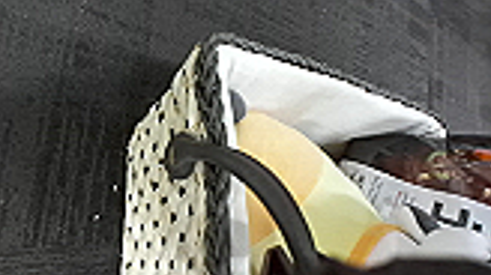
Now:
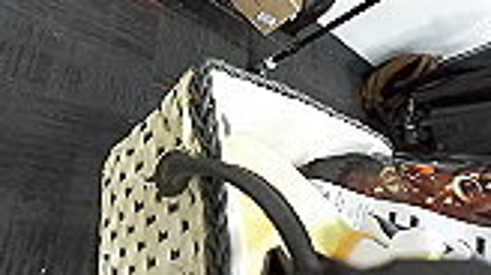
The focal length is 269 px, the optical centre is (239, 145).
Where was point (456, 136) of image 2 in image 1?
out of view
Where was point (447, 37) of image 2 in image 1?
out of view
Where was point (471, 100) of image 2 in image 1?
out of view
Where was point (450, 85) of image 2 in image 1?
out of view
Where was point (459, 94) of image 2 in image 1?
out of view
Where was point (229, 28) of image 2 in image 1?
out of view
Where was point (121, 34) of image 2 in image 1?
out of view
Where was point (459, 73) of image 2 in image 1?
out of view
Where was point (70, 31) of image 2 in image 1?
out of view
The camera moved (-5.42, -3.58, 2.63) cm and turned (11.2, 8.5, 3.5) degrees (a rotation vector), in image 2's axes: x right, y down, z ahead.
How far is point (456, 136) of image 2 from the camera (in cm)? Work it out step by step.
In image 1: out of view, so can't triangulate
Depth by eye ≈ 115.6 cm
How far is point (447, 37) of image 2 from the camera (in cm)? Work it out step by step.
In image 1: out of view, so can't triangulate
Depth by eye ≈ 145.4 cm
